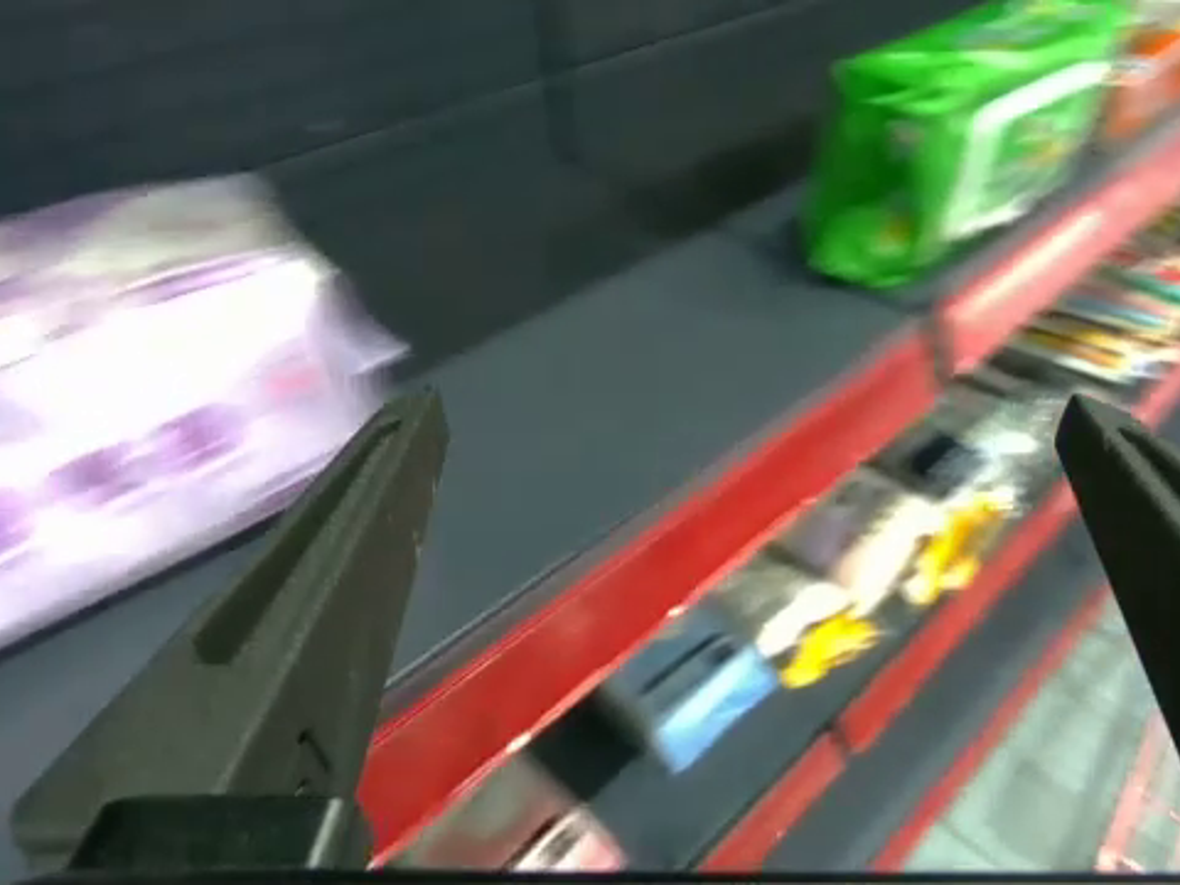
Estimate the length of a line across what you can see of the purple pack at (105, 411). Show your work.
Real span ~ 13.3 cm
Opposite edges: (10, 220), (179, 560)
Span in pixels = sqrt((179 - 10)**2 + (560 - 220)**2) = 380 px
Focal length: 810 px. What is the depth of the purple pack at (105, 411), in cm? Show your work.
Depth = focal length * real span / span in pixels = 810 * 13.3 / 380 = 28.4 cm
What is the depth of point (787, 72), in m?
0.713
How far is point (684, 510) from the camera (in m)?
0.326
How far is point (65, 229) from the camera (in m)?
0.287
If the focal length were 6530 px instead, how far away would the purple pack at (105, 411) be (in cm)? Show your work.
Depth = focal length * real span / span in pixels = 6530 * 13.3 / 380 = 228.6 cm
